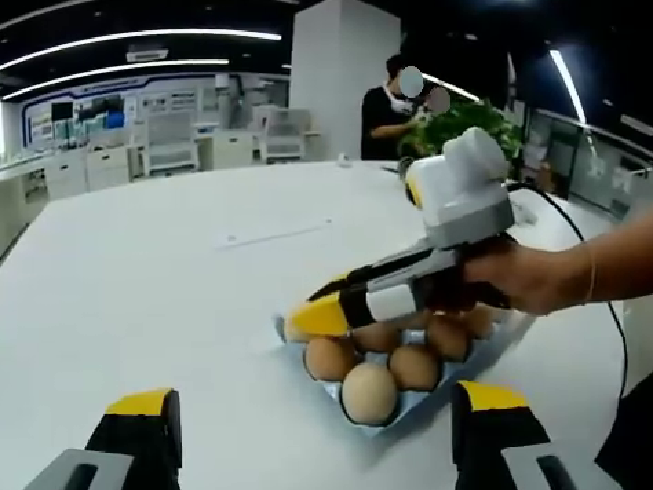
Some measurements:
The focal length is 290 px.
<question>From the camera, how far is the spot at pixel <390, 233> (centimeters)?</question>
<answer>Looks like 55.3 cm.</answer>
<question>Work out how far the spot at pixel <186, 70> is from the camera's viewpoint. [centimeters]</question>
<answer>Around 527.3 cm.</answer>
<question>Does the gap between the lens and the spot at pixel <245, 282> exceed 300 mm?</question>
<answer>Yes.</answer>
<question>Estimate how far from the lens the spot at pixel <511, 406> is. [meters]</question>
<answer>The depth is 0.076 m.</answer>
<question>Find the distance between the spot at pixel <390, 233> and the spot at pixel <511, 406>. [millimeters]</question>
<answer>Estimated: 487 mm.</answer>
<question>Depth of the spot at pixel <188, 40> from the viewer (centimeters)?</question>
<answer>Roughly 424.9 cm.</answer>
